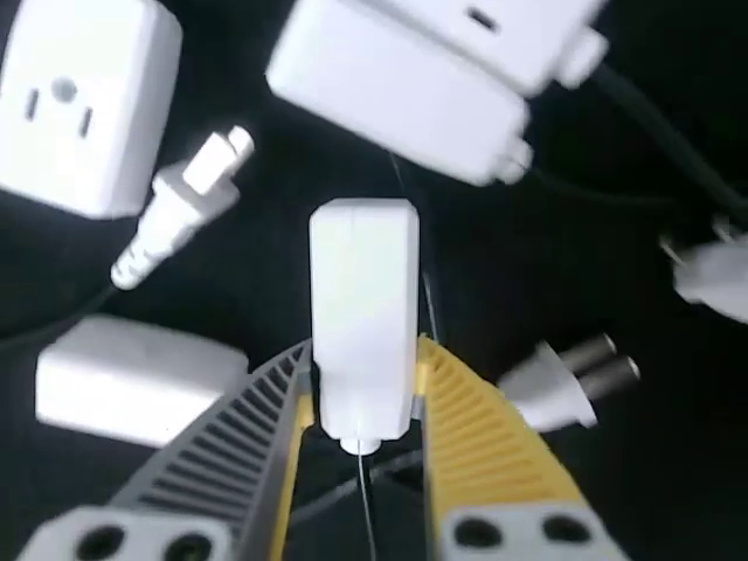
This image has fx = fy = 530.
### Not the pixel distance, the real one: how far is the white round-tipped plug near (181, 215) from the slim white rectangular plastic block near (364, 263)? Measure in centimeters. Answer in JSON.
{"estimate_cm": 4.5}

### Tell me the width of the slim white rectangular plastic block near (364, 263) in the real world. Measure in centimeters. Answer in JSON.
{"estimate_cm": 2.3}

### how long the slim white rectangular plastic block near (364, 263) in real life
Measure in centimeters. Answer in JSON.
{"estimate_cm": 5.9}

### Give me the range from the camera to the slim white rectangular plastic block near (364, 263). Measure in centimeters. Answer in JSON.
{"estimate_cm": 11.2}

